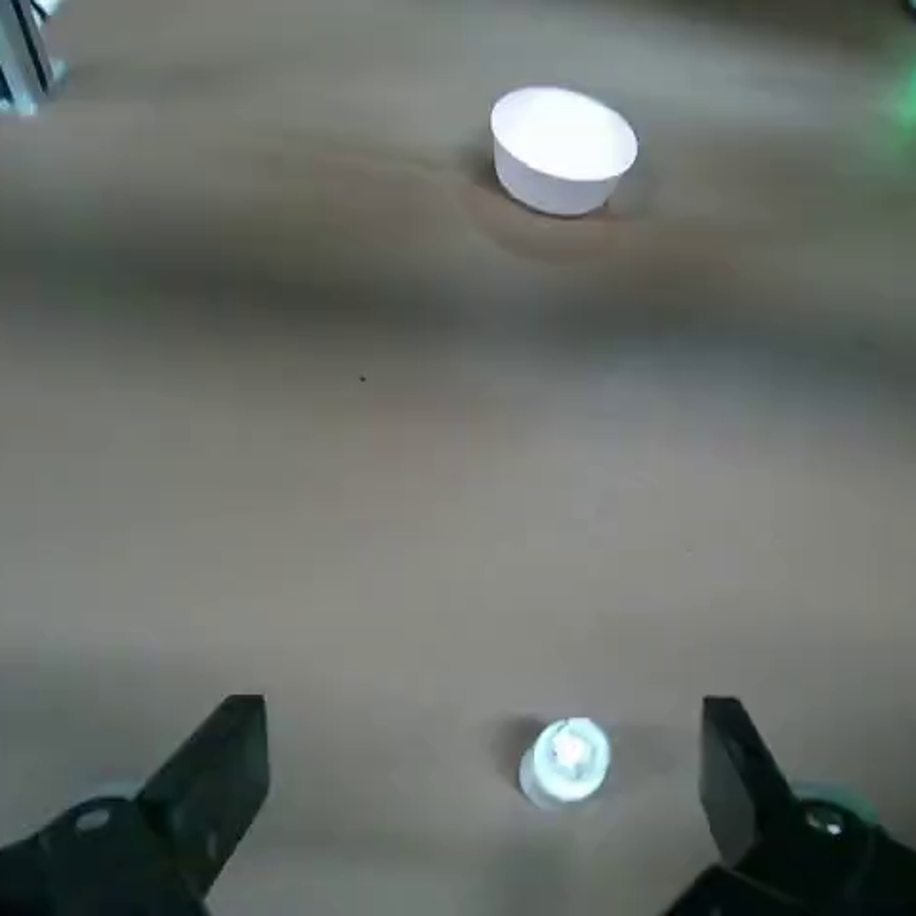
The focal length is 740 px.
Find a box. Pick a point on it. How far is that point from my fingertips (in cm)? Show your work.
Where the fingertips would meet: at (490, 708), depth ≈ 15.6 cm
Box: at (565, 762), depth ≈ 32.3 cm
Forward = object depth - fingertip depth = 32.3 - 15.6 = 16.7 cm
Right of the fingertips ≈ 2.4 cm
Down from the fingertips ≈ 7.8 cm
Straight-line distance = √(forward² + right² + down²) = √(16.7² + 2.4² + 7.8²) = 18.6 cm
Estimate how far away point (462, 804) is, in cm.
35.1
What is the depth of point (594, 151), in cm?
60.3
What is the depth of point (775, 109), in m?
0.77
